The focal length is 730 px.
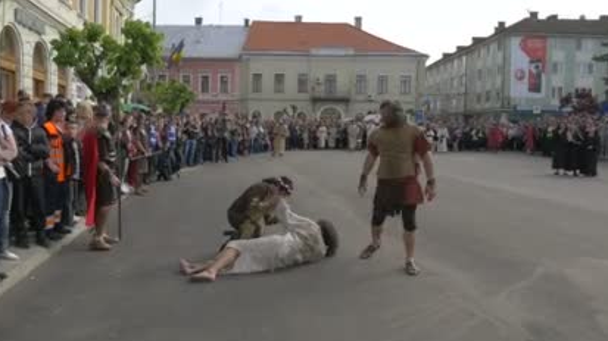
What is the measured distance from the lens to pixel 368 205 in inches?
534

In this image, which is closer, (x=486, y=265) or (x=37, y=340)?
(x=37, y=340)

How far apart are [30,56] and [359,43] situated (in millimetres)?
58869

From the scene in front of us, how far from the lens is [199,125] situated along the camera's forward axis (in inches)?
1058

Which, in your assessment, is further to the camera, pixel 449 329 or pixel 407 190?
pixel 407 190

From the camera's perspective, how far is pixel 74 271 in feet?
25.6

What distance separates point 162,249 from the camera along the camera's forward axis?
911 cm

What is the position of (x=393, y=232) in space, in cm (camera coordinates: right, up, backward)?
(127, -88, -1038)

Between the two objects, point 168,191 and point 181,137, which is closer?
point 168,191

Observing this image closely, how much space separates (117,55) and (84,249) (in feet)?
31.1

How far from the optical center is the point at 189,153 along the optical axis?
2485 centimetres

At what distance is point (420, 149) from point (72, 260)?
4139 millimetres

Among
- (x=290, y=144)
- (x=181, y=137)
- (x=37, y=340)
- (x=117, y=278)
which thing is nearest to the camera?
(x=37, y=340)

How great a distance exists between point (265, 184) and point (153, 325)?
2.75 metres

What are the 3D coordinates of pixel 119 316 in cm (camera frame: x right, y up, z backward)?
(-149, -119, -595)

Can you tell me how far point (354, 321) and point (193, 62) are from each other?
2992 inches

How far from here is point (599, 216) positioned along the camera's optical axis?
39.7 ft

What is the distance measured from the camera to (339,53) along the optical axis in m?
78.4

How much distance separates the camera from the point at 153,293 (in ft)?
22.2

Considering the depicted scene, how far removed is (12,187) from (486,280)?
5.31 metres

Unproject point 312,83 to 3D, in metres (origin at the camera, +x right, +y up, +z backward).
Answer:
(0.96, 9.51, -79.15)

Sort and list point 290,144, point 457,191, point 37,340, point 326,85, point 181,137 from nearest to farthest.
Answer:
point 37,340 → point 457,191 → point 181,137 → point 290,144 → point 326,85

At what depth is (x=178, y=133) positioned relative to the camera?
878 inches
